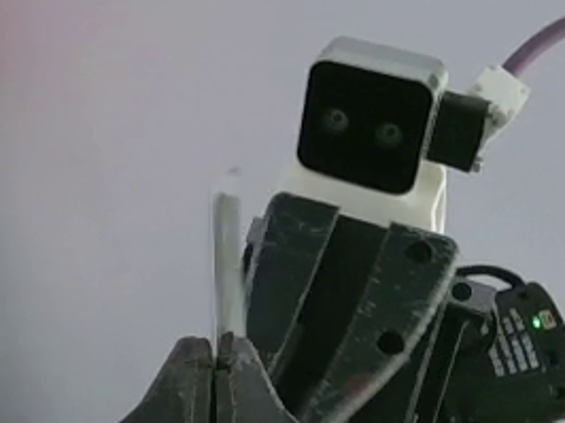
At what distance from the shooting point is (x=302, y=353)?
22.5 cm

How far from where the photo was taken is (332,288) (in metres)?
0.244

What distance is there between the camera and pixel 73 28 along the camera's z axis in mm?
837

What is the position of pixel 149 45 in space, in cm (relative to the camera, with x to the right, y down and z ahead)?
(-13.6, -16.7, 84.1)

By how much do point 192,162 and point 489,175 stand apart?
29.8 centimetres

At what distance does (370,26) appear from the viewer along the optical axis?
2.787 feet

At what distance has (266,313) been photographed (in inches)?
9.18

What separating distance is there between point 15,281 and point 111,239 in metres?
0.108

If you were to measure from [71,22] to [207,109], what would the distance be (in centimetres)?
16.5

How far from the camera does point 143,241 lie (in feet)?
2.751

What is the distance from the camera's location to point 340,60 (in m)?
0.272

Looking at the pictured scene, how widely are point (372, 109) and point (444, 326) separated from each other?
0.242 ft

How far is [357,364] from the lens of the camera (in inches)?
8.60

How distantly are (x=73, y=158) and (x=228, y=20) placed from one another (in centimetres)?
21.0

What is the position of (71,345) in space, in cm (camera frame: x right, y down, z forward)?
(-21.8, 13.8, 83.3)

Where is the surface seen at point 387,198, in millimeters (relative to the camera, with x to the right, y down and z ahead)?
(35, -4, 285)

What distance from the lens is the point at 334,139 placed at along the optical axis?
0.283 m

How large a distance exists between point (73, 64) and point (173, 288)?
249 mm
